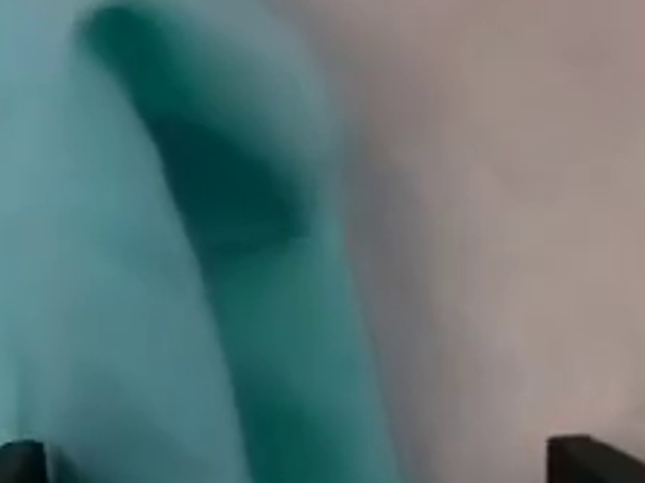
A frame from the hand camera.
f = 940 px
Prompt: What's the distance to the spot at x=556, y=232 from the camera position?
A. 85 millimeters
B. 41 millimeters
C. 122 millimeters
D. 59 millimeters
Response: C

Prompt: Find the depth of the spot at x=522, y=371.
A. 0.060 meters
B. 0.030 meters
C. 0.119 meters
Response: C

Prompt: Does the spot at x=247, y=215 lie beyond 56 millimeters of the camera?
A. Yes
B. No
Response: A

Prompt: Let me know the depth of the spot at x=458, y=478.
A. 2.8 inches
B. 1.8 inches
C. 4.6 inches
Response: C

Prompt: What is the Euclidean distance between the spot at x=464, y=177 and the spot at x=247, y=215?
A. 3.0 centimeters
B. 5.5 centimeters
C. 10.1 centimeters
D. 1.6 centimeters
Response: A

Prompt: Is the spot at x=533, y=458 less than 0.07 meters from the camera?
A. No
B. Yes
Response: A

